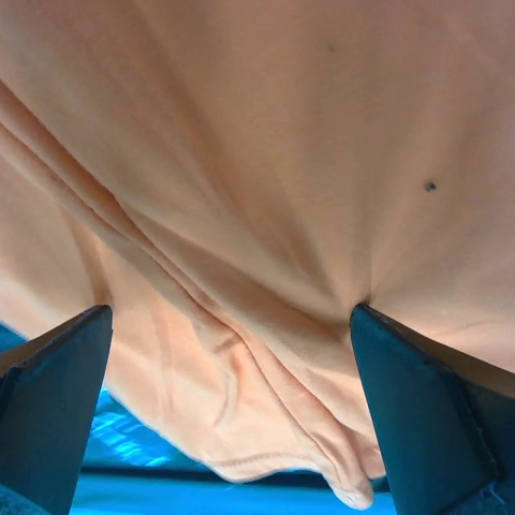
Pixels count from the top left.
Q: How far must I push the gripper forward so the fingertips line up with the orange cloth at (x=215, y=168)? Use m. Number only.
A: 0.016
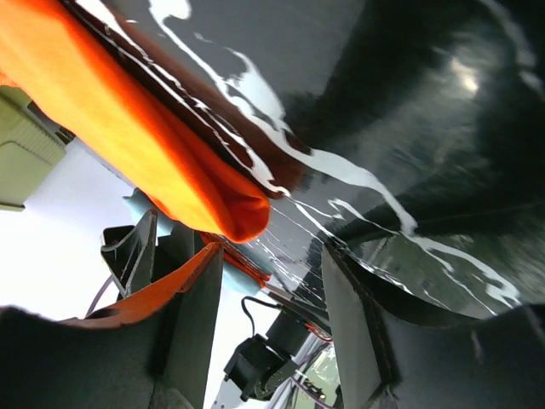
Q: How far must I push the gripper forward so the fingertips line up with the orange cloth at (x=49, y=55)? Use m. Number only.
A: 0.048
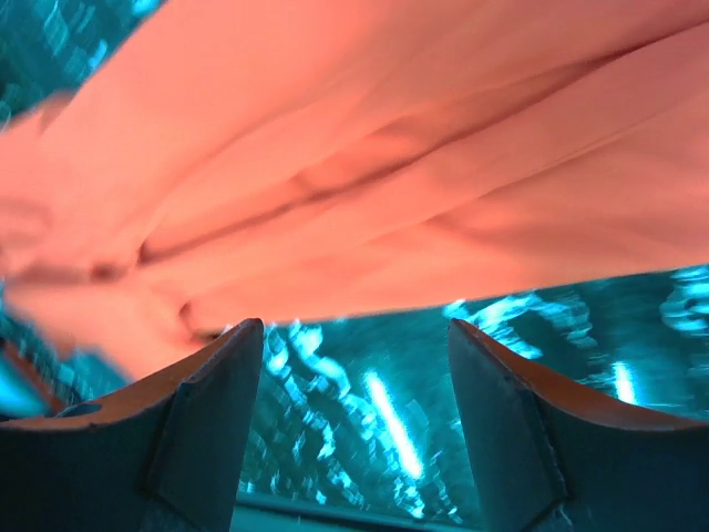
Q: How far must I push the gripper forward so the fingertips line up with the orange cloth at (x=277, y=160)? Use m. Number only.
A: 0.109
